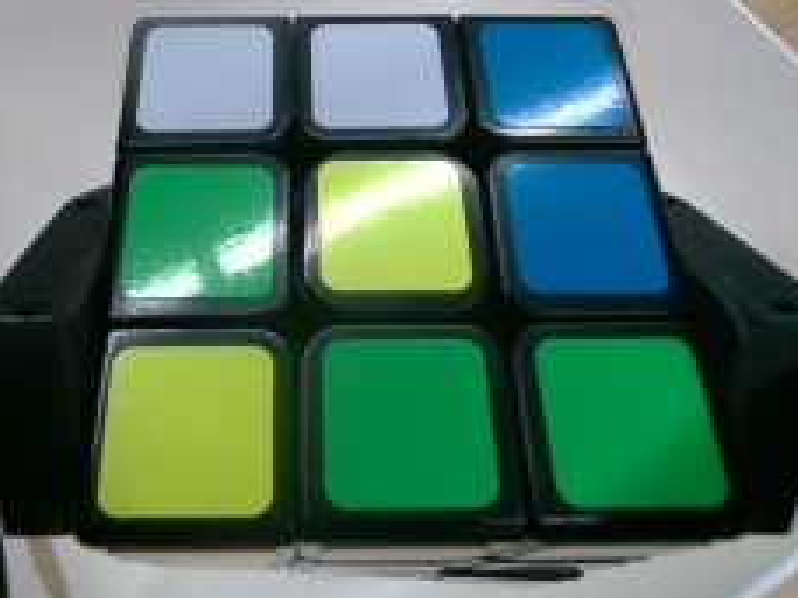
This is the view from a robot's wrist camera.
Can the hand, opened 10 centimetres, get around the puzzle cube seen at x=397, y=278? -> yes
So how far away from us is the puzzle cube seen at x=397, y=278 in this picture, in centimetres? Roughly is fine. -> 8 centimetres
